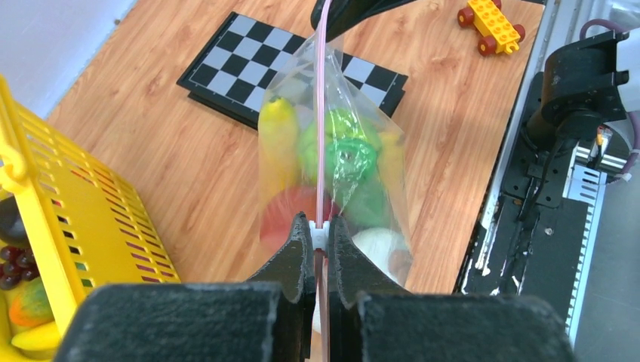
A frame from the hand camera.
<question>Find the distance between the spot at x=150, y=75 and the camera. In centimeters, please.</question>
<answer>56.5</answer>
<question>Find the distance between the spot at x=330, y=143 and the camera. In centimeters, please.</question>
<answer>16.8</answer>
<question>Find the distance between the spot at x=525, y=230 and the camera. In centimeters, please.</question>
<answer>40.7</answer>
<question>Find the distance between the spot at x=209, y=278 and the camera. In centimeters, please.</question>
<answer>43.6</answer>
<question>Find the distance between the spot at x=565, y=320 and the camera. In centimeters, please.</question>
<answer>36.8</answer>
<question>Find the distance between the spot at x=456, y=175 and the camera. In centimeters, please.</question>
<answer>44.3</answer>
